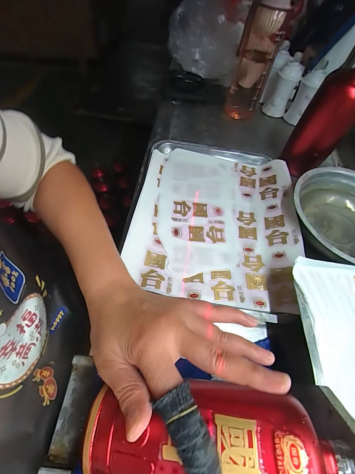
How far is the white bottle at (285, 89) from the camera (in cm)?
55.1
